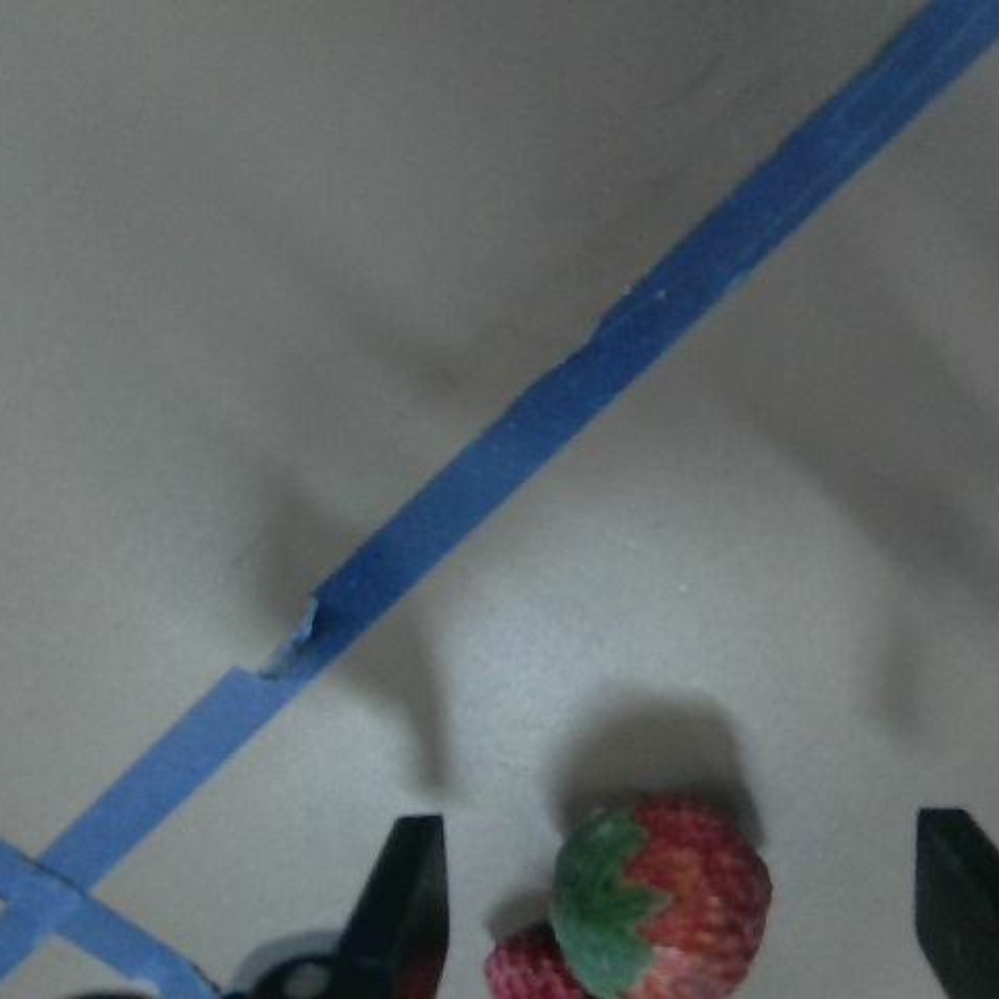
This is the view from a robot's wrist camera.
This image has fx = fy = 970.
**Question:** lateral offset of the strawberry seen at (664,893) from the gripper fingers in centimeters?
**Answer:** 0.3 cm to the left, approximately.

